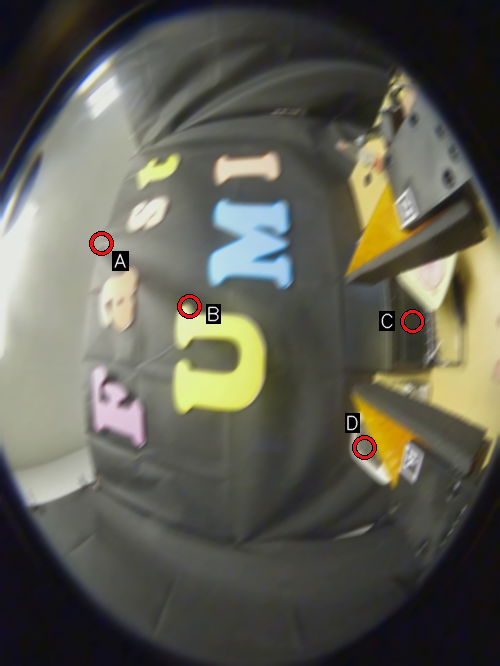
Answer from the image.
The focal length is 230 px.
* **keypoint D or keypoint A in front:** keypoint D
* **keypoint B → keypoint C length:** 77.5 centimeters
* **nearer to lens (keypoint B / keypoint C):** keypoint C
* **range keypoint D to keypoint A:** 143.3 centimeters
